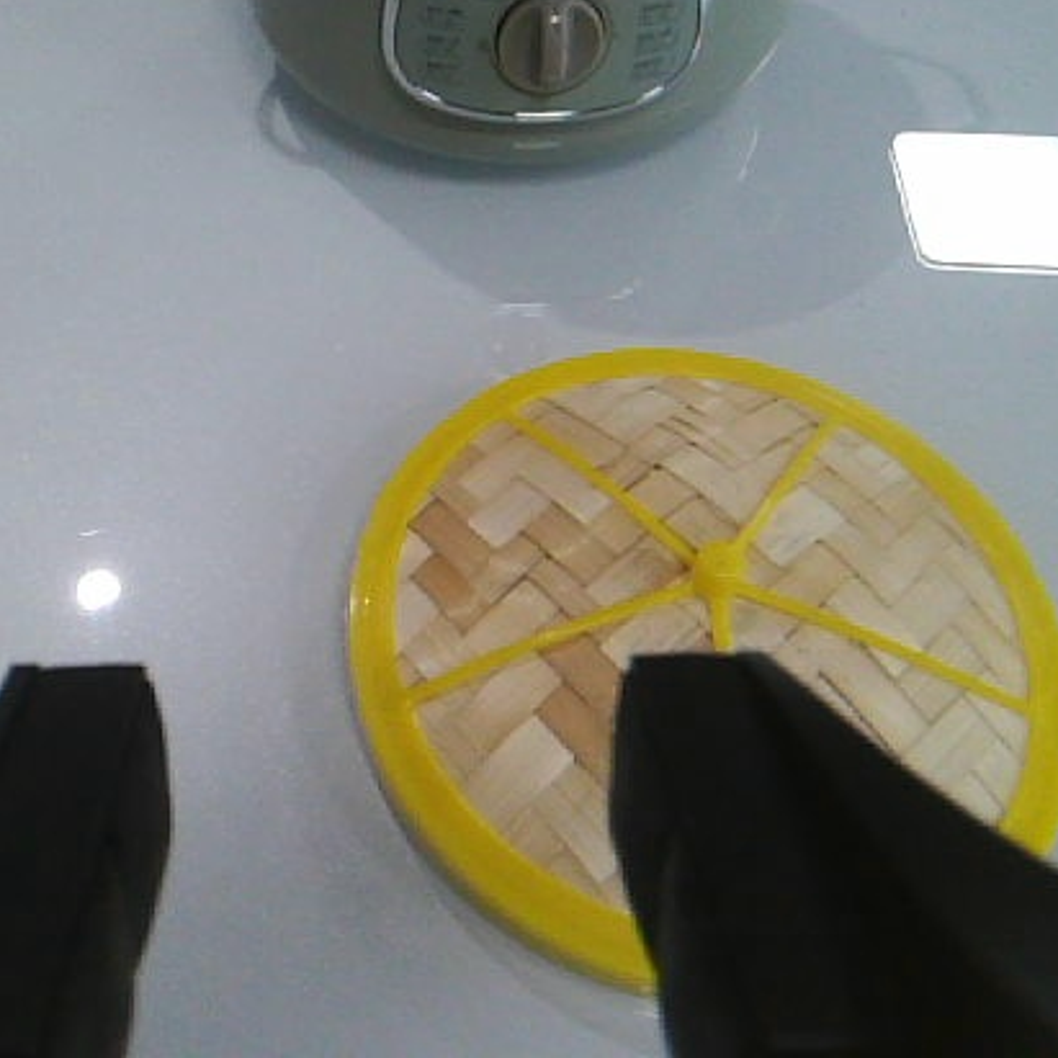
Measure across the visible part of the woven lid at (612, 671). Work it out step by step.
Physical size ≈ 22.0 cm
Edge pixels: (374, 755), (1010, 532)
Size in the image = sqrt((1010 - 374)^2 + (755 - 532)^2) = 674 px
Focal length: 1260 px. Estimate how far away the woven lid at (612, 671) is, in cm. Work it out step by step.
Distance = focal length * physical size / size in the image = 1260 * 22.0 / 674 = 41.1 cm
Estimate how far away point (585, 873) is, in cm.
35.0
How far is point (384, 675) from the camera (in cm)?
38.7
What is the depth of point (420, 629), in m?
0.395
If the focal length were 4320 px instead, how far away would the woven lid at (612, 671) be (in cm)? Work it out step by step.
Distance = focal length * physical size / size in the image = 4320 * 22.0 / 674 = 141.0 cm
